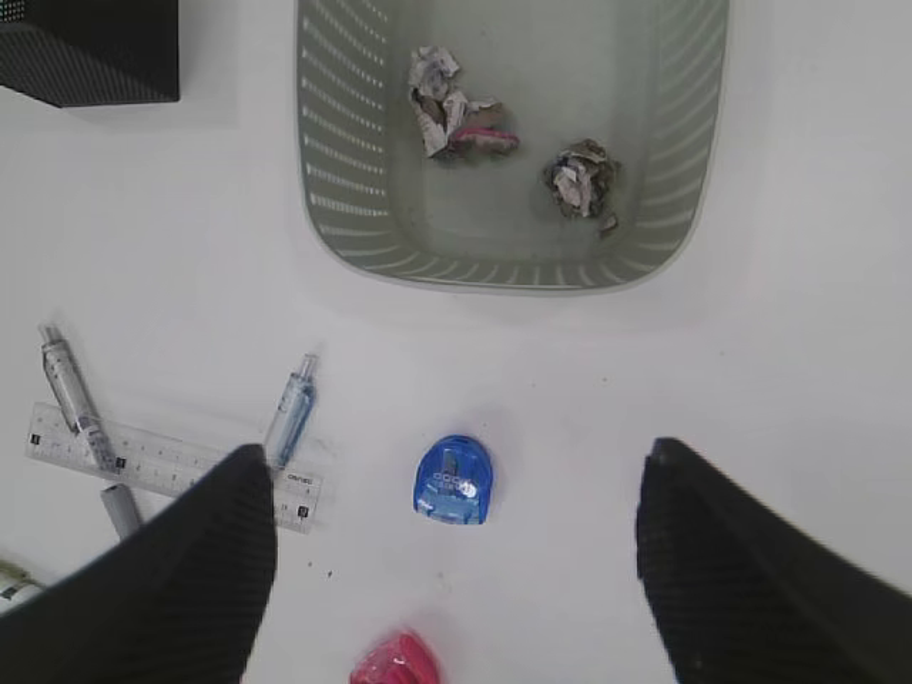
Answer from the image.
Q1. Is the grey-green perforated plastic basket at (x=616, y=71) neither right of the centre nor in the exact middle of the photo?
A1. no

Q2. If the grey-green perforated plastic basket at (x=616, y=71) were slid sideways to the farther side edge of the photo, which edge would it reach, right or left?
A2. left

